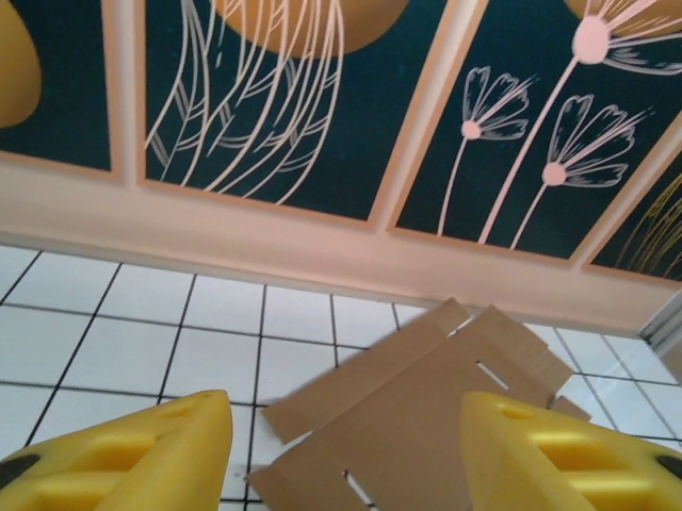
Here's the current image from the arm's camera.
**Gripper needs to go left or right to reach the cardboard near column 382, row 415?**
Right

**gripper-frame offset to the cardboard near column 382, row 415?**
4.8 cm right, 31.7 cm down and 29.5 cm forward

